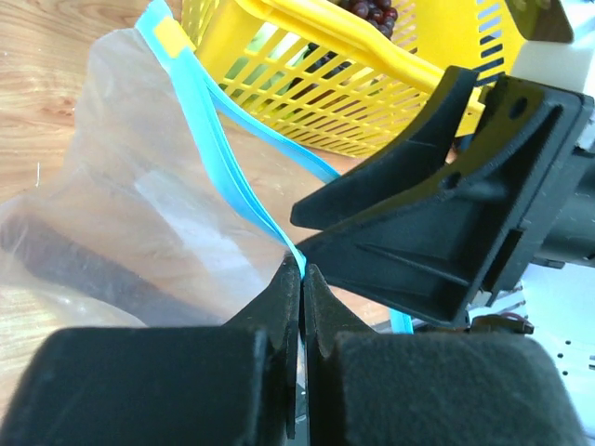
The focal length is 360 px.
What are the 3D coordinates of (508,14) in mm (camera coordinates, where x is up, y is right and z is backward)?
(217, 210, -367)

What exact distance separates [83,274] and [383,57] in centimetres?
30.0

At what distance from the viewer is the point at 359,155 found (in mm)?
485

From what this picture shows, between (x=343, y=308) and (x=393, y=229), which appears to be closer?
(x=343, y=308)

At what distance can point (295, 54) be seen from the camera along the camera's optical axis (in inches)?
9.53

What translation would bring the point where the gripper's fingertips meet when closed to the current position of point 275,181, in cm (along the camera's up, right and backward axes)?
(7.3, -3.3, -29.3)

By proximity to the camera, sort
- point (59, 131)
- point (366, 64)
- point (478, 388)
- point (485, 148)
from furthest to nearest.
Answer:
point (59, 131), point (366, 64), point (485, 148), point (478, 388)

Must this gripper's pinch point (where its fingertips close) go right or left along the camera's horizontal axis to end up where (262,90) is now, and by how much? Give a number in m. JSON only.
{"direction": "left", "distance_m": 0.034}

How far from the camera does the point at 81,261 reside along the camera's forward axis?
31.7 cm

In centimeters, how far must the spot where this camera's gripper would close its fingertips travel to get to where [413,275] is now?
5.1

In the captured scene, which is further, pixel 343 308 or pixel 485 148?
pixel 485 148

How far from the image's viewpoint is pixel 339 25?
0.20 meters

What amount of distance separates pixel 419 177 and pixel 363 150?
277 mm

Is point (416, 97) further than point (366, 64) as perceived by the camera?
Yes

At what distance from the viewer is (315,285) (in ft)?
0.38

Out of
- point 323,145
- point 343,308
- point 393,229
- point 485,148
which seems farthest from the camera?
point 323,145

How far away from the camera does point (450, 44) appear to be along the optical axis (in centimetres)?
41.7

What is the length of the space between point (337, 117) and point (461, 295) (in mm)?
244

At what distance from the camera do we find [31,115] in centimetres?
31.2

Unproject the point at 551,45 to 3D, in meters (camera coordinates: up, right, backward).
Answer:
(0.072, 0.099, -0.142)

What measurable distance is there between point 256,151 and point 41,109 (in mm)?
211

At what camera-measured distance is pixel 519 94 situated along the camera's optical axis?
0.412 ft

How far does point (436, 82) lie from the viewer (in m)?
0.24

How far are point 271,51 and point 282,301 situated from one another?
20.7cm

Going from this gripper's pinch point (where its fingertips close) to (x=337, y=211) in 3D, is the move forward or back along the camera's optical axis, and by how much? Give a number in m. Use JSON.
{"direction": "forward", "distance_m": 0.055}

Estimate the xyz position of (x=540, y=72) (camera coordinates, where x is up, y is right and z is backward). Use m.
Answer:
(0.060, 0.093, -0.140)
